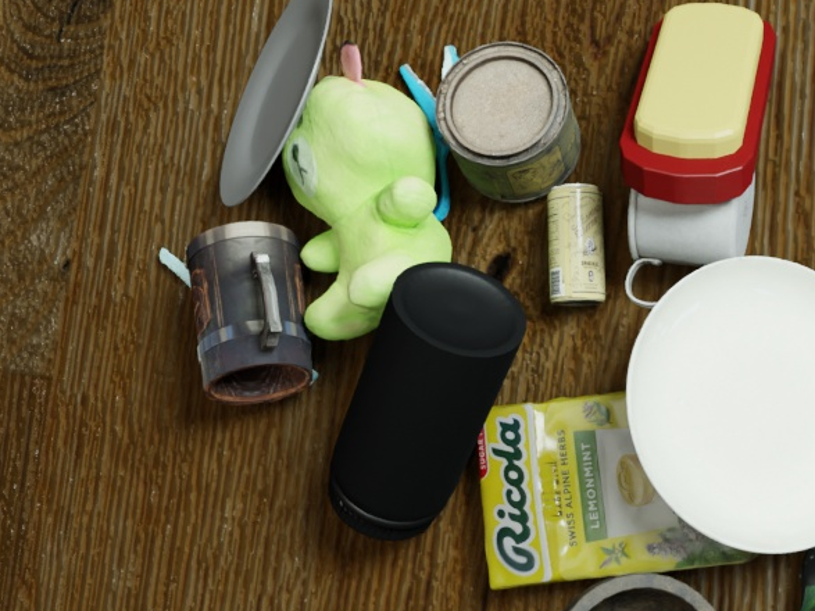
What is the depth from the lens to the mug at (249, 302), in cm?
88.7
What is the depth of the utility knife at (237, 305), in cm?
95.3
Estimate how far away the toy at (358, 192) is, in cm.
88.7
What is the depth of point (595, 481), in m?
0.814
